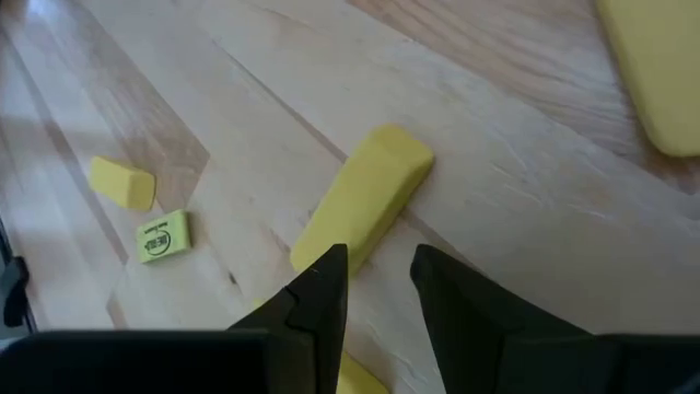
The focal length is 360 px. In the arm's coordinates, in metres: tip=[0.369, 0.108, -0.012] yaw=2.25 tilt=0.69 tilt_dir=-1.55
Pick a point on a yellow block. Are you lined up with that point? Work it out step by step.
Yellow block: at (363, 196)
Where the gripper would land if it went straight down: (396, 255)
Error right in the image ≈ -0.006 m
Error up in the image ≈ 0.019 m
Image right, in the arm's axes = (cos(yaw), sin(yaw)) = (cos(2.25), sin(2.25)) = (-0.628, 0.778)
Image up, in the arm's axes = (-sin(yaw), cos(yaw)) = (-0.778, -0.628)
Move = error right · image right + error up · image up = -0.006 · (-0.628, 0.778) + 0.019 · (-0.778, -0.628) = (-0.011, -0.017) m
Goal = tip + move = (0.369, 0.108) + (-0.011, -0.017) = (0.358, 0.091) m
Distance to move = √((-0.011)² + (-0.017)²) = 0.02025 m
Lined up (within 0.02 m)? 0.02025 ≥ 0.02, so no
